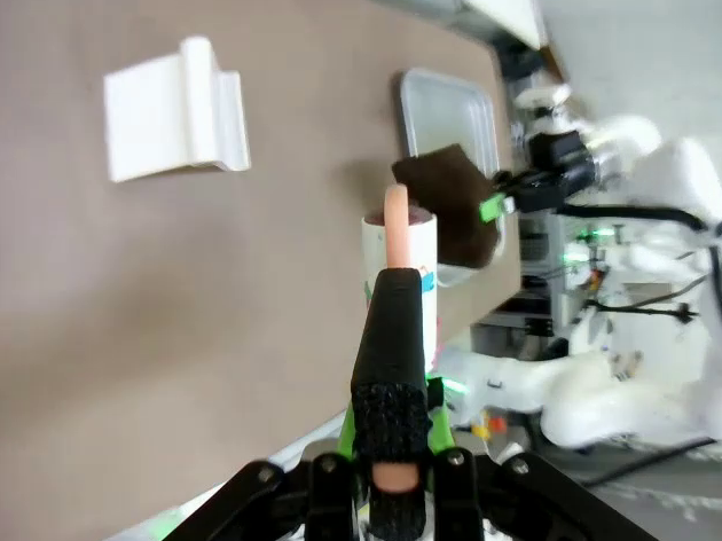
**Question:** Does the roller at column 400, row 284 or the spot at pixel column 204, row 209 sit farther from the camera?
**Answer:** the spot at pixel column 204, row 209

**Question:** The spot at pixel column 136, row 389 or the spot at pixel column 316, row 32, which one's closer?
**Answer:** the spot at pixel column 136, row 389

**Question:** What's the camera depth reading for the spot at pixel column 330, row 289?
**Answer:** 21.2 inches

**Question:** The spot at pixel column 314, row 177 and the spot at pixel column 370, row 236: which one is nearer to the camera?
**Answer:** the spot at pixel column 370, row 236

